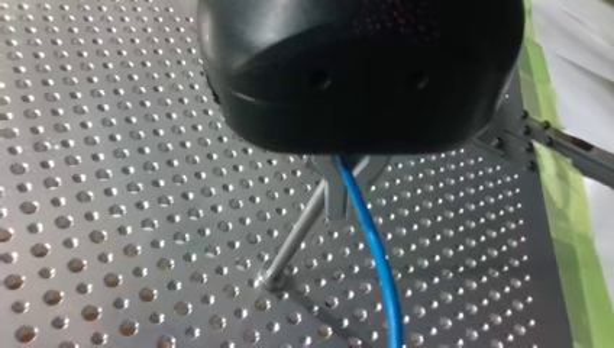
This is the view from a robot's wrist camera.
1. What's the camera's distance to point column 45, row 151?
I'd estimate 0.269 metres.
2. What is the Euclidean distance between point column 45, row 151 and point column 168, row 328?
0.135 metres
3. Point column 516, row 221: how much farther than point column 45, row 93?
Roughly 0.095 metres.
